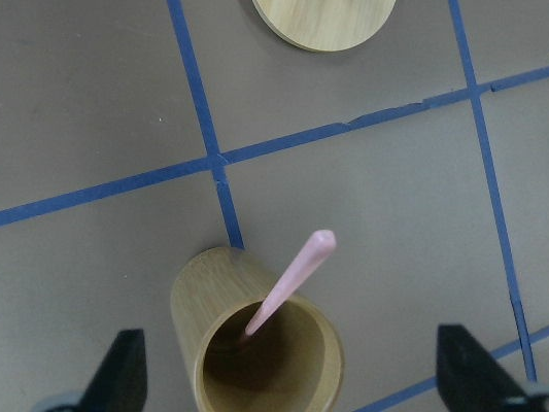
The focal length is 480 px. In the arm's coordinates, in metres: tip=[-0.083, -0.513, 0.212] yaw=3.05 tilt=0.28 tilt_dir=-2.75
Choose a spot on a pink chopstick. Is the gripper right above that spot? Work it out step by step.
Pink chopstick: pixel (290, 289)
Where the gripper would land: (213, 262)
Offset right in the picture ≈ 0.017 m
Offset up in the picture ≈ 0.006 m, ignoring height (the point only appears below the landing spot because of the viewpoint)
Picture right, in the arm's axes = (cos(yaw), sin(yaw)) = (cos(3.05), sin(3.05)) = (-0.996, 0.091)
Picture up, in the arm's axes = (-sin(yaw), cos(yaw)) = (-0.091, -0.996)
Move = offset right * picture right + offset up * picture up = 0.017 * (-0.996, 0.091) + 0.006 * (-0.091, -0.996) = (-0.017, -0.004) m
New position = tip + move = (-0.083, -0.513) + (-0.017, -0.004) = (-0.100, -0.517) m
Distance to move = sqrt((-0.017)^2 + (-0.004)^2) = 0.017 m
Lined up (within 0.02 m)? 0.017 < 0.02, so yes
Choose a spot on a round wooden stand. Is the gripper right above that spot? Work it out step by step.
Round wooden stand: pixel (324, 9)
Where the gripper would land: (213, 262)
Offset right in the picture ≈ 0.095 m
Offset up in the picture ≈ 0.186 m
Picture right, in the arm's axes = (cos(yaw), sin(yaw)) = (cos(3.05), sin(3.05)) = (-0.996, 0.091)
Picture up, in the arm's axes = (-sin(yaw), cos(yaw)) = (-0.091, -0.996)
Move = offset right * picture right + offset up * picture up = 0.095 * (-0.996, 0.091) + 0.186 * (-0.091, -0.996) = (-0.112, -0.177) m
New position = tip + move = (-0.083, -0.513) + (-0.112, -0.177) = (-0.195, -0.690) m
Distance to move = sqrt((-0.112)^2 + (-0.177)^2) = 0.209 m
Lined up (within 0.02 m)? 0.209 >= 0.02, so no
